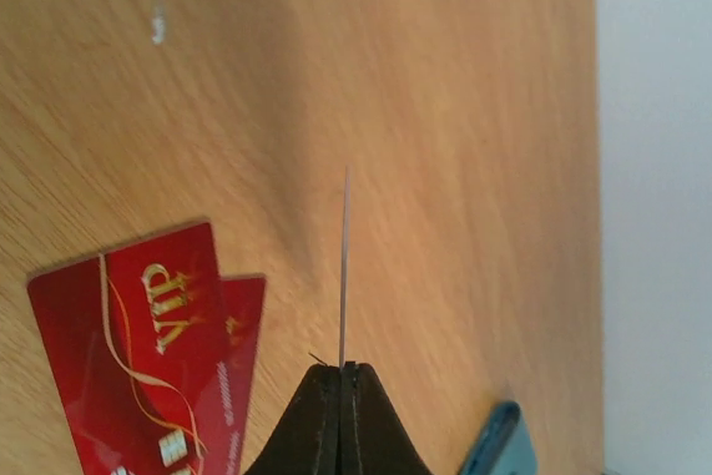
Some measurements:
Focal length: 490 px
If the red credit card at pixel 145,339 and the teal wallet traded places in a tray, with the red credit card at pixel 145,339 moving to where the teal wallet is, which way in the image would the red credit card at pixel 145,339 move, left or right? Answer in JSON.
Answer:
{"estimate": "right"}
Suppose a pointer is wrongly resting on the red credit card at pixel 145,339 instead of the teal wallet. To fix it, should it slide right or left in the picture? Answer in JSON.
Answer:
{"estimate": "right"}
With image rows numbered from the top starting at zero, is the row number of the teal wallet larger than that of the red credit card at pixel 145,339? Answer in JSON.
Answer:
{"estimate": "yes"}
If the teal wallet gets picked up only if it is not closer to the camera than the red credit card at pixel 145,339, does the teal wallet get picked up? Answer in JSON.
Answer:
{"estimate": "yes"}
